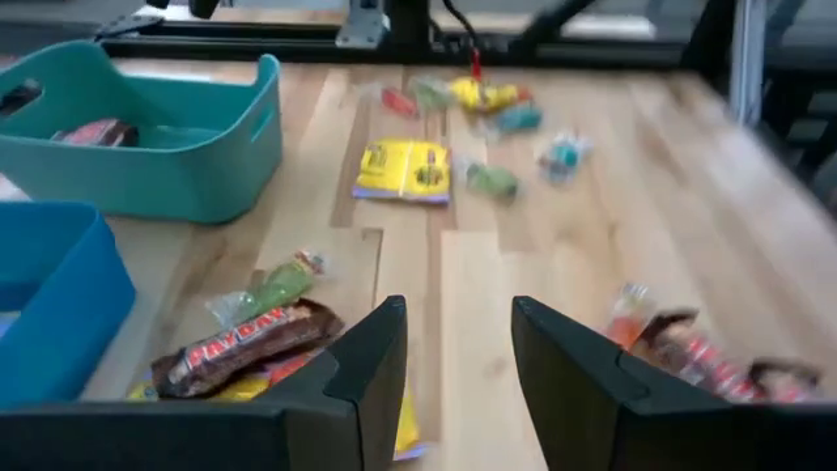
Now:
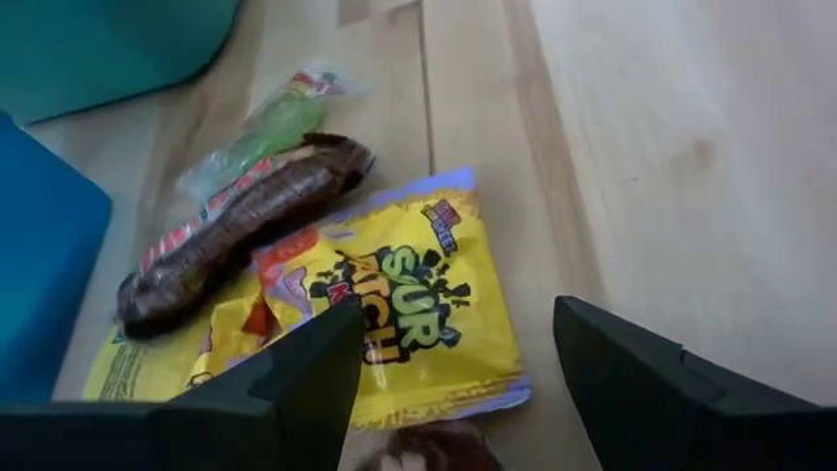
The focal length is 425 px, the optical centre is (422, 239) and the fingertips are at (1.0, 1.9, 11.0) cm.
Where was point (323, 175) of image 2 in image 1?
[316, 332]
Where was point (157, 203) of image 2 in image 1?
[175, 308]
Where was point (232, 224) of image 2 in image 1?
[261, 349]
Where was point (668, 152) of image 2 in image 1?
[486, 361]
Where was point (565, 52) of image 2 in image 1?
[452, 291]
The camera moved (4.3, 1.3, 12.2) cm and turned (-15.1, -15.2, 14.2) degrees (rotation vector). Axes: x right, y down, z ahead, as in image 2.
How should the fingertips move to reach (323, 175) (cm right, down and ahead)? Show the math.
Same point in image 1: (316, 332)
Lens distortion: small
Corrected for the turn = (316, 332) rotated by (15.1, 15.2, -14.2) degrees = (443, 226)
Shift in x = 443 − 323 = 120 px
Pixels from centre = 443 − 422 = 21 px
Depth = (focal length × move right − pixels from centre × move ahead) / shift = (425 × 4.3 − 21 × 12.2) / 120 = (1827.5 − 256.2) / 120 = 1571.3 / 120 = 13.1 cm
Right of the camera = (x − centre x) × depth / focal length = (323 − 422) × 13.1 / 425 = -3.1 cm
Down from the camera = (y − centre y) × depth / focal length = (175 − 239) × 13.1 / 425 = -2.0 cm
Offset = (right, down, depth) − fingertips = (-3.1, -2.0, 13.1) − (1.0, 1.9, 11.0) = (-4.1, -3.9, 2.1) cm
Between the fingers? no
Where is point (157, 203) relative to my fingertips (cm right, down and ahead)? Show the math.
Same point in image 1: (175, 308)
Lens distortion: small
Corrected for the turn = (175, 308) rotated by (15.1, 15.2, -14.2) degrees = (319, 233)
Shift in x = 319 − 157 = 162 px
Pixels from centre = 319 − 422 = -103 px
Depth = (focal length × move right − pixels from centre × move ahead) / shift = (425 × 4.3 − (-103) × 12.2) / 162 = (1827.5 − (-1256.6)) / 162 = 3084.1 / 162 = 19.0 cm
Right of the camera = (x − centre x) × depth / focal length = (157 − 422) × 19.0 / 425 = -11.8 cm
Down from the camera = (y − centre y) × depth / focal length = (203 − 239) × 19.0 / 425 = -1.6 cm
Offset = (right, down, depth) − fingertips = (-11.8, -1.6, 19.0) − (1.0, 1.9, 11.0) = (-12.8, -3.5, 8.0) cm
Between the fingers? no
